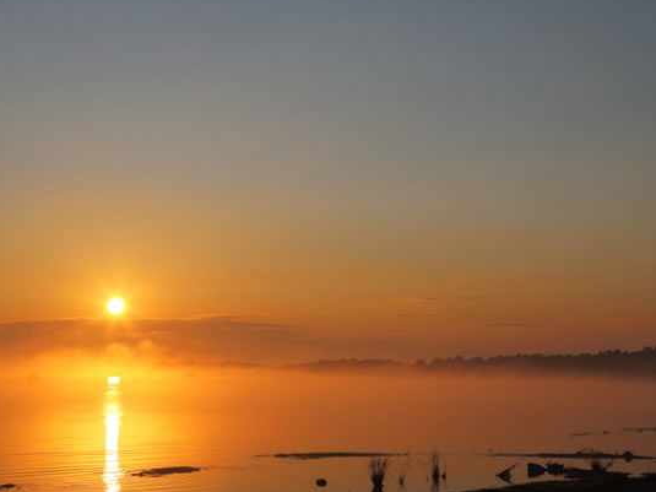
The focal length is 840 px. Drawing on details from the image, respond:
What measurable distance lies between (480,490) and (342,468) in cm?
1307

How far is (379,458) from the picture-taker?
55674 mm

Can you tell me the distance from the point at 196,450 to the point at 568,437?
31.0 metres

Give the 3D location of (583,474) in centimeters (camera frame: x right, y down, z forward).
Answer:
(1288, 1155, 4332)

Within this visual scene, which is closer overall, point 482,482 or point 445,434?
point 482,482

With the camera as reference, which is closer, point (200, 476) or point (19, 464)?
point (200, 476)

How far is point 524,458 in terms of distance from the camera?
55.0m

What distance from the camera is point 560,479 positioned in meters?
42.4

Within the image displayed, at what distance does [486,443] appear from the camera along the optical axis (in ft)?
219

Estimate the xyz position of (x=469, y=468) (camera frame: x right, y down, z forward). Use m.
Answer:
(8.38, 13.23, 50.74)

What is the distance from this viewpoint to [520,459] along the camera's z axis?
54276mm

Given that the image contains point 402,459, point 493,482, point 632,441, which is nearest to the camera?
point 493,482

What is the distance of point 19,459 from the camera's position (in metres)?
59.9

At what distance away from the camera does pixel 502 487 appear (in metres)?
40.1

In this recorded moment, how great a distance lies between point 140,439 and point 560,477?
145ft

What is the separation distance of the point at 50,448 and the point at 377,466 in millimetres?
34005

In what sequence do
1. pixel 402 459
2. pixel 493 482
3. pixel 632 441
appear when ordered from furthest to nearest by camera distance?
pixel 632 441
pixel 402 459
pixel 493 482

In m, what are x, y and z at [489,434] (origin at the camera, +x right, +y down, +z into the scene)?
(14.23, 16.65, 75.07)

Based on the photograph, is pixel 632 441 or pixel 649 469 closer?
pixel 649 469

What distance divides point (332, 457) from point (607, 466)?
63.0ft

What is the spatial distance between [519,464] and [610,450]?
1016 centimetres

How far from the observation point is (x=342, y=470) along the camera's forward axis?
50.2m

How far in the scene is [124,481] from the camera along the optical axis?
4574cm
